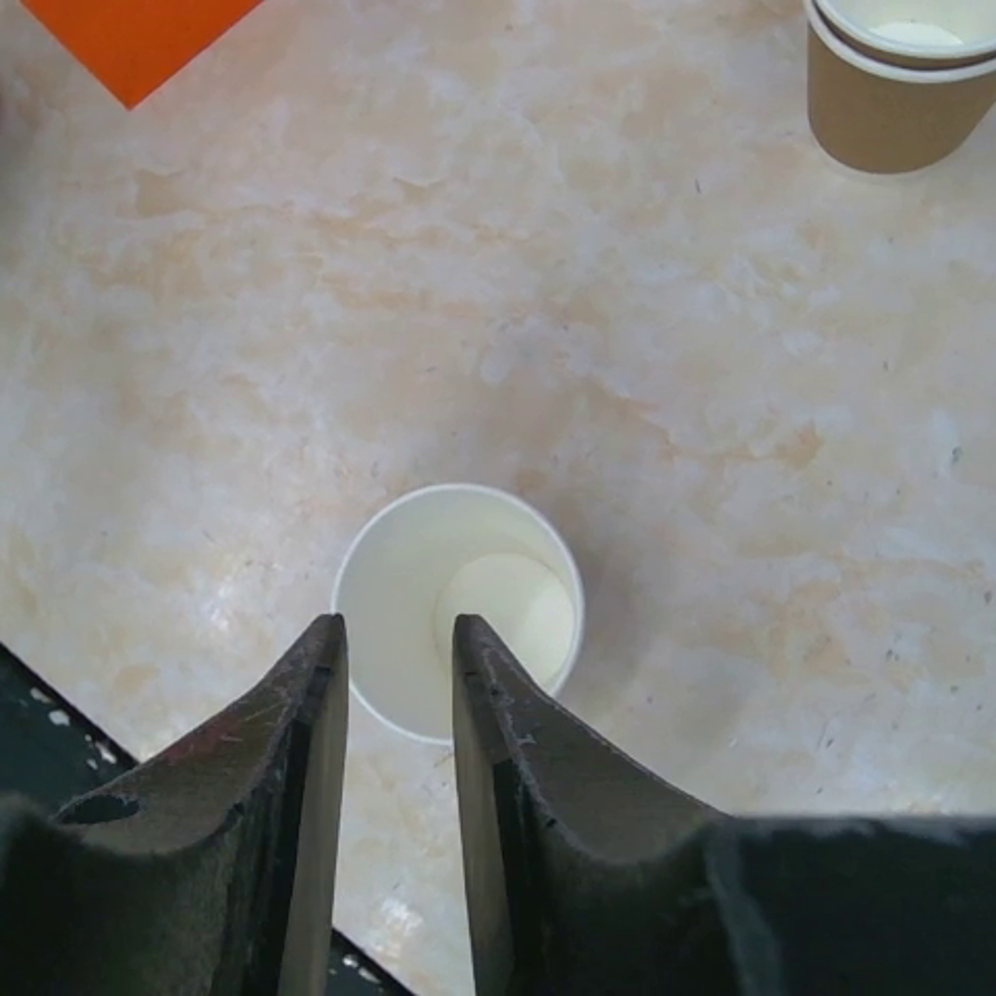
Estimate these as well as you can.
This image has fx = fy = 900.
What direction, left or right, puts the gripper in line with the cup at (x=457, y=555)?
right
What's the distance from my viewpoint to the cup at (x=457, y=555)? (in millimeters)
376mm
